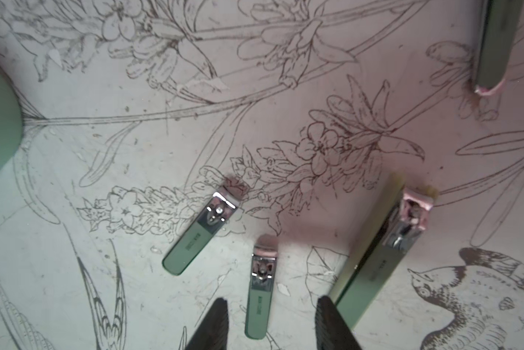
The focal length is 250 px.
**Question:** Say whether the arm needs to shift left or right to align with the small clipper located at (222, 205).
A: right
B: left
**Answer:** B

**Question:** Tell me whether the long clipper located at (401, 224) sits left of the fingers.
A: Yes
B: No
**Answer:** B

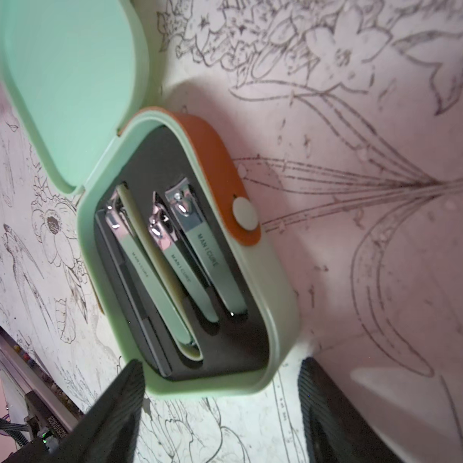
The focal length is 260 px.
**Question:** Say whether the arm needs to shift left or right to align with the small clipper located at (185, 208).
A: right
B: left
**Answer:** B

